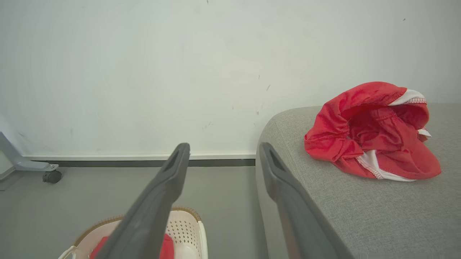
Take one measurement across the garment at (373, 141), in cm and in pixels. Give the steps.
True size ~ 13.4 cm
Edges: (370, 178), (378, 81)
Size in pixels = sqrt((378 - 370)**2 + (178 - 81)**2) = 97 px
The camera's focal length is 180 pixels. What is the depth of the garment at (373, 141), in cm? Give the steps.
Distance from the camera = focal length * true size / size in pixels = 180 * 13.4 / 97 = 24.9 cm
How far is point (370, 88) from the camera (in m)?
0.235
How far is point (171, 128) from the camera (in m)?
0.676
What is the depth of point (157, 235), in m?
0.070
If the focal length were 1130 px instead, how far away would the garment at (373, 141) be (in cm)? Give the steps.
Distance from the camera = focal length * true size / size in pixels = 1130 * 13.4 / 97 = 156.1 cm
